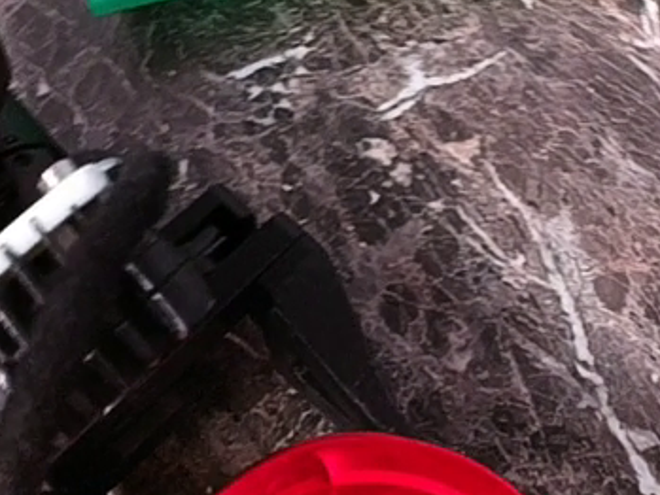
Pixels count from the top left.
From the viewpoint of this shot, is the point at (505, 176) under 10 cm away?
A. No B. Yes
A.
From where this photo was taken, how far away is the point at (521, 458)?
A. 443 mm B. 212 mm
B.
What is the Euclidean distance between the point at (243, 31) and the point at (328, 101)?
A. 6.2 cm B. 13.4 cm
A.
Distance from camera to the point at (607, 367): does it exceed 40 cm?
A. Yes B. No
B.
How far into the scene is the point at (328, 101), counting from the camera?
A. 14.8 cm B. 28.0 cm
B.
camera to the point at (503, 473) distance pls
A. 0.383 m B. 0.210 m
B.
